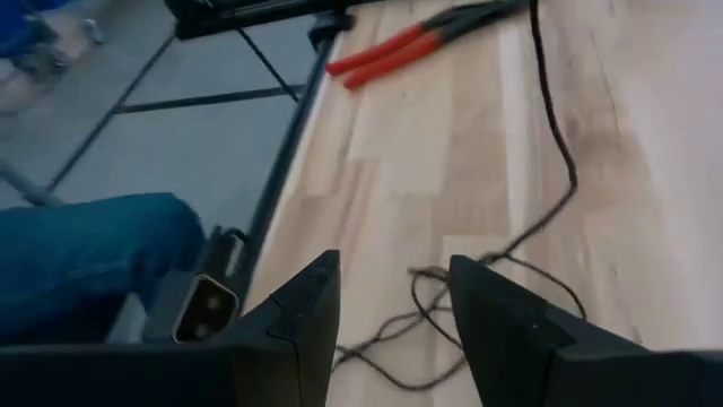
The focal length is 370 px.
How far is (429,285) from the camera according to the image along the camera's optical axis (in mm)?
235

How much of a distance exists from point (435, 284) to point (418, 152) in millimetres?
116

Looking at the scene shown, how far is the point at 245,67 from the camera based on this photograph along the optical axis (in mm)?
1981

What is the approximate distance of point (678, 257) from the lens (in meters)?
0.204

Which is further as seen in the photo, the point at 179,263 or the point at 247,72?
the point at 247,72

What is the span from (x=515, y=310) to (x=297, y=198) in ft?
0.837

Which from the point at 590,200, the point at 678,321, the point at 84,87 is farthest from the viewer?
the point at 84,87

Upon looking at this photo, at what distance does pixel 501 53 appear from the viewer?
0.344m

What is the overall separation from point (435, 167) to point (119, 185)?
6.070 ft

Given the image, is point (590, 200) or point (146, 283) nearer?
point (590, 200)

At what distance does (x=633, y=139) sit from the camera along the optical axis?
254 mm

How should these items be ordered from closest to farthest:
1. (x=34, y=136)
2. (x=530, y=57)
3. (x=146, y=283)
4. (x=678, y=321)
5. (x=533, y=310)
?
(x=533, y=310), (x=678, y=321), (x=530, y=57), (x=146, y=283), (x=34, y=136)

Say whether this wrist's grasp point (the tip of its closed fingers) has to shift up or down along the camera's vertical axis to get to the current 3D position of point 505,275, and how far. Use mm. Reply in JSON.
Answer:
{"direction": "down", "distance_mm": 25}

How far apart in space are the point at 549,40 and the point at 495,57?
50mm

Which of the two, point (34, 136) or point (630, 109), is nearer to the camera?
point (630, 109)

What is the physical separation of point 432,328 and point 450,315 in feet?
0.043

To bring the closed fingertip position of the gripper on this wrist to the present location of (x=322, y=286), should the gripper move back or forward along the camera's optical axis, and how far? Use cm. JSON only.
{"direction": "back", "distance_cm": 2.9}

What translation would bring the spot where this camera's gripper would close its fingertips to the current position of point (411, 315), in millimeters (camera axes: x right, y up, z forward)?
(20, -50, 118)

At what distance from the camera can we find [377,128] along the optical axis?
0.332m

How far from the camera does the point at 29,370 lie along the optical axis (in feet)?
0.112

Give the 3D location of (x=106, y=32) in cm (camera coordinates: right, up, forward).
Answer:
(-206.6, 139.3, 291.5)

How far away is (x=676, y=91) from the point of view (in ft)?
0.874

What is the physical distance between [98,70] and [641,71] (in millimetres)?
3166

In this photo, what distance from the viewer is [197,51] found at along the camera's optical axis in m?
2.257

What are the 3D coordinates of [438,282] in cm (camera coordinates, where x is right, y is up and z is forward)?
(4.8, -4.9, 23.5)

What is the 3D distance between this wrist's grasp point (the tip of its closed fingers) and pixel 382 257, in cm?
14.8

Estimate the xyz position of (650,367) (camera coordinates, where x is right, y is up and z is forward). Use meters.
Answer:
(0.033, -0.019, 0.042)
